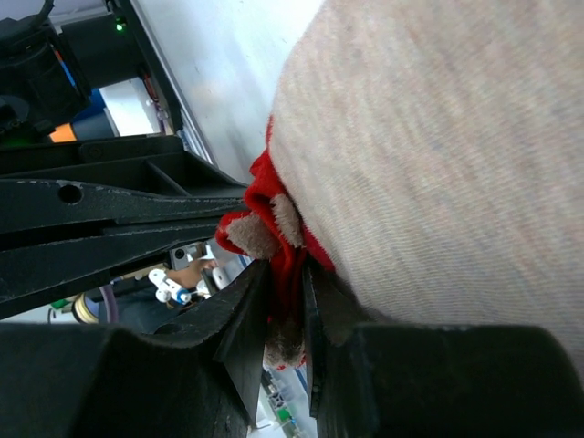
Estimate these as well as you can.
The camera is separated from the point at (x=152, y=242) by 0.15 m.
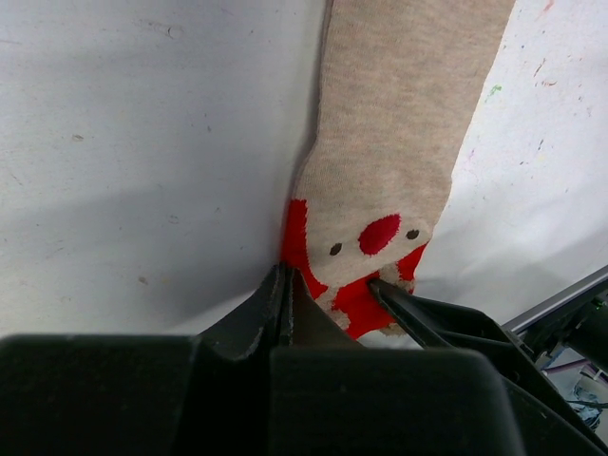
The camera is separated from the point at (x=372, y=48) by 0.12 m.
